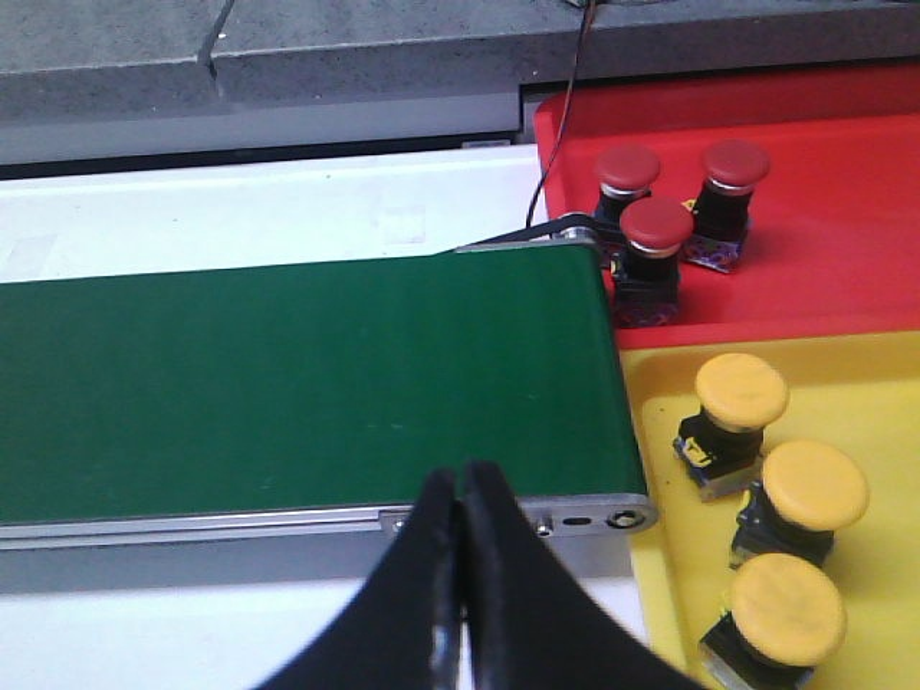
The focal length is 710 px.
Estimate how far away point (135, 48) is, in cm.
51.4
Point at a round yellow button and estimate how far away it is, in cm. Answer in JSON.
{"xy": [787, 604], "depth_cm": 24.9}
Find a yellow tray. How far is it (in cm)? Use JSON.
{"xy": [854, 384], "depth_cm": 39.0}
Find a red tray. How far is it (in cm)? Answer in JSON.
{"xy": [828, 266], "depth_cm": 44.8}
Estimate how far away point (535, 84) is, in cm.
53.0
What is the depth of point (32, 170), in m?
0.591
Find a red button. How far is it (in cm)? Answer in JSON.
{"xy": [733, 161], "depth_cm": 40.4}
